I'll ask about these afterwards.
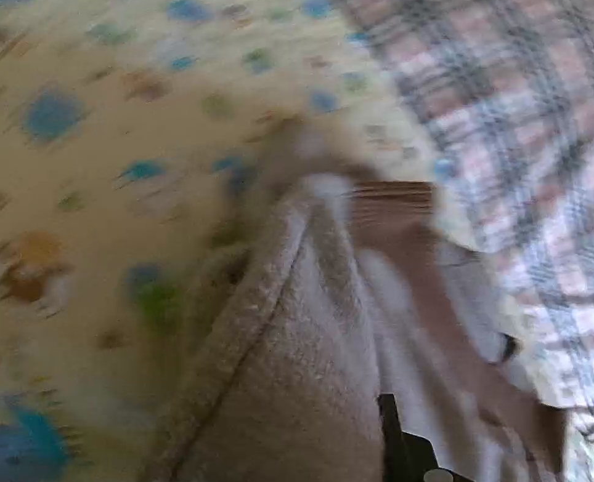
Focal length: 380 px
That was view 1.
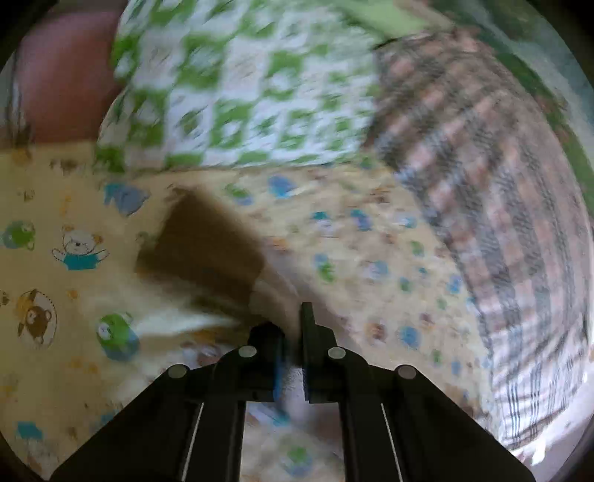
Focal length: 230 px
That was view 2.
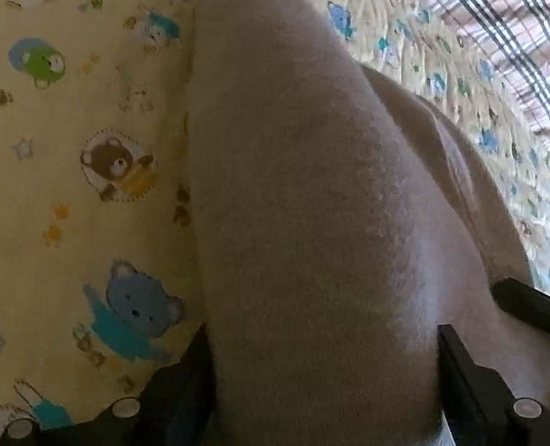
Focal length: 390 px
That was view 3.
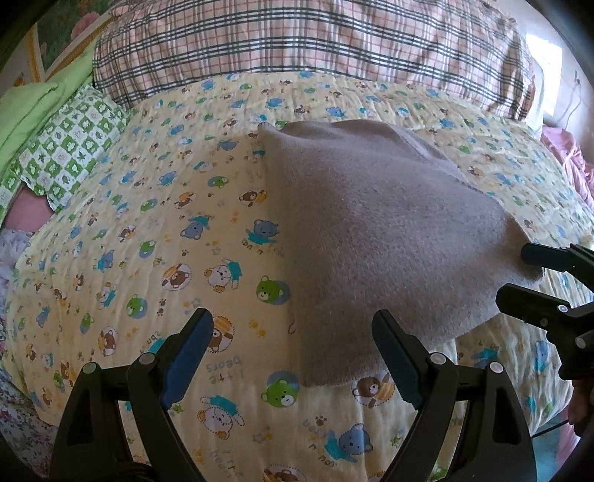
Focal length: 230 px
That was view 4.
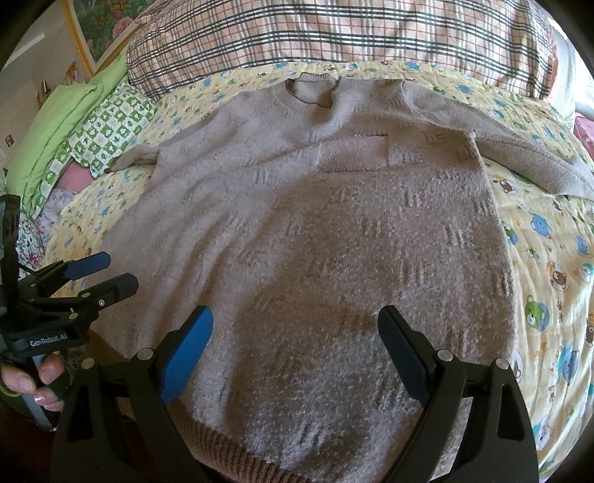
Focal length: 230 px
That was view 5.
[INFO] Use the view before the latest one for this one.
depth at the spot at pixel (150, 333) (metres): 0.16
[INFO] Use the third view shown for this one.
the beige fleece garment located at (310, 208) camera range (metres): 0.11
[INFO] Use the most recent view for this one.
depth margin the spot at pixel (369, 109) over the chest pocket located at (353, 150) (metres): 0.05
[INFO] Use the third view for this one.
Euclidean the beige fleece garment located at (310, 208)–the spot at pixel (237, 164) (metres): 0.03
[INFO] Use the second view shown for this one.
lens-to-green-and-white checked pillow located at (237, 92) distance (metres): 0.14
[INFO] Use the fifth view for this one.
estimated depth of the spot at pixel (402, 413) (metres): 0.09
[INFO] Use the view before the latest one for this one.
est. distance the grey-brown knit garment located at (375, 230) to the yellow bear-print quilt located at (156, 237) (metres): 0.23
